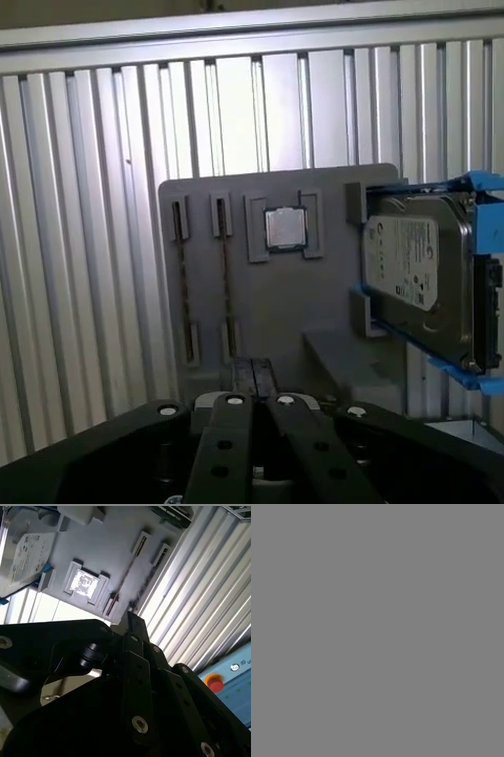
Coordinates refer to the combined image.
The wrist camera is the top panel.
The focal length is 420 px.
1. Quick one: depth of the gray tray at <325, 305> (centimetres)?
Roughly 37.4 centimetres.
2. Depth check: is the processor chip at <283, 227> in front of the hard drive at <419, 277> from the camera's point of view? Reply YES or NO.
NO.
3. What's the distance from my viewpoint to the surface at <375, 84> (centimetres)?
The surface at <375, 84> sits about 36.3 centimetres away.
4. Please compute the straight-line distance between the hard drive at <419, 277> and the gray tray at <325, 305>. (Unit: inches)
4.4 inches or so.
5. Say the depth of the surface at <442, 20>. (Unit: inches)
Roughly 14.2 inches.
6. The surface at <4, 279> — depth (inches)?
About 14.0 inches.
